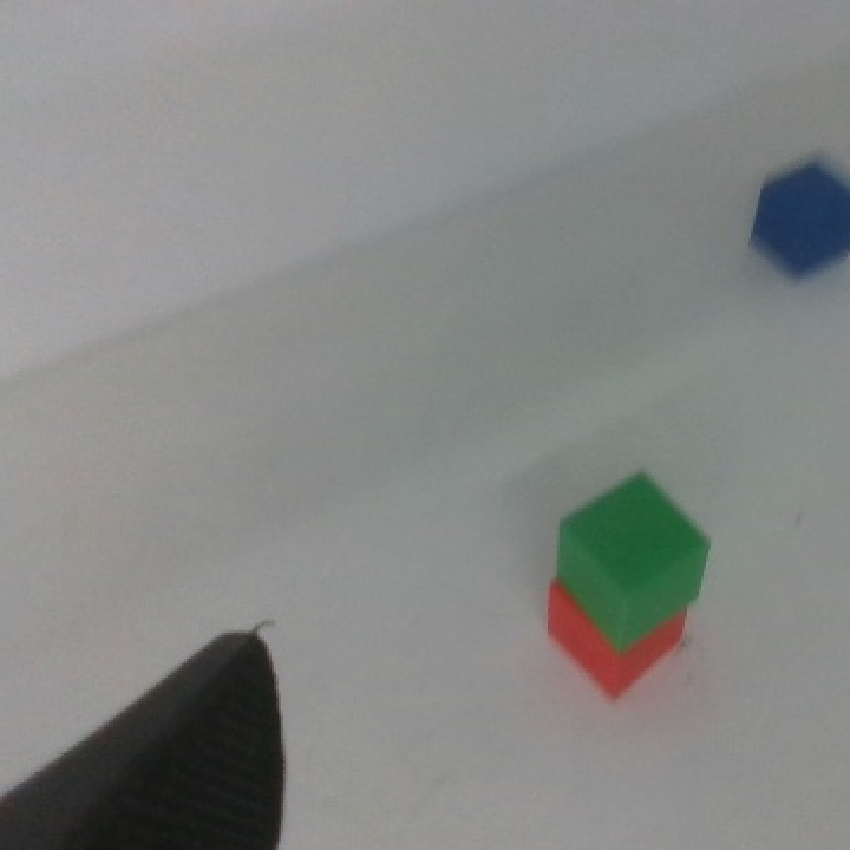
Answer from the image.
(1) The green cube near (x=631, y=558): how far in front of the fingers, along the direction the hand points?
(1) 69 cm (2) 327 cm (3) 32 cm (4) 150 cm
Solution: (3)
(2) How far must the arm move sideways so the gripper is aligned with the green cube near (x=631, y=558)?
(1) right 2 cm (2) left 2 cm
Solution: (1)
